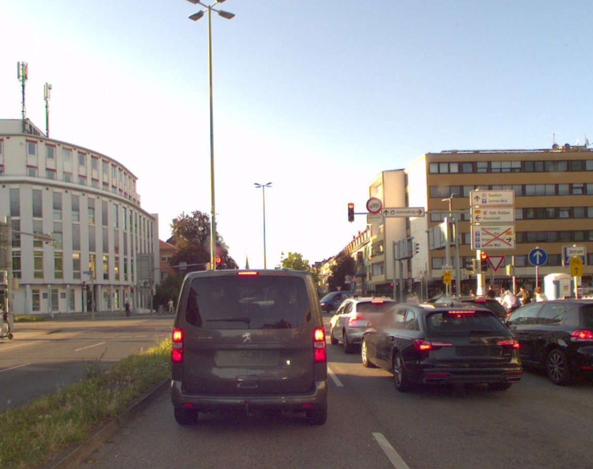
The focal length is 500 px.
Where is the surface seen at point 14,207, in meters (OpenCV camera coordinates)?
(-32.81, -3.04, 56.02)

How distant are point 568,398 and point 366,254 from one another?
70.6 metres

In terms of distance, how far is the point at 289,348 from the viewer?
5476mm

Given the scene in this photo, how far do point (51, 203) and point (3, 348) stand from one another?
151ft

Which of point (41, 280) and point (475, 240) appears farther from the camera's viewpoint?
point (41, 280)

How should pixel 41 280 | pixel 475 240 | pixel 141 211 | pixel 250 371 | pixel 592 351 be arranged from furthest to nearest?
pixel 141 211
pixel 41 280
pixel 475 240
pixel 592 351
pixel 250 371

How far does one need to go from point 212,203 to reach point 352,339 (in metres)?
10.6

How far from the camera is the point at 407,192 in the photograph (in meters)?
68.8

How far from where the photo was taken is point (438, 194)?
67.7 m

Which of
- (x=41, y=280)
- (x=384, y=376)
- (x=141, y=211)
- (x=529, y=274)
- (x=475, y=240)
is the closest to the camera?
(x=384, y=376)

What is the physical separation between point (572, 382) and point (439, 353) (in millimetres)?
2895

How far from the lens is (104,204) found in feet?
215

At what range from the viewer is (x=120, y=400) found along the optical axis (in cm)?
638

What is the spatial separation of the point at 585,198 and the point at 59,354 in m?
64.7

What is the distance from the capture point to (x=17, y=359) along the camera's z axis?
13.4 m

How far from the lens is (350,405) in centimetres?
694

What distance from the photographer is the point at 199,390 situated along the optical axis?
5.39 meters

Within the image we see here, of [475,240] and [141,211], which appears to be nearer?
[475,240]

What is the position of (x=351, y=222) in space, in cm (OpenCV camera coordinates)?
(233, -43, 2265)

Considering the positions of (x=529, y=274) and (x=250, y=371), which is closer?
(x=250, y=371)

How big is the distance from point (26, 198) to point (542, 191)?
61.2 meters

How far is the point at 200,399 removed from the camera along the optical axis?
17.2 ft

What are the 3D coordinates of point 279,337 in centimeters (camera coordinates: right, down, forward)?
(-21, 115, 549)
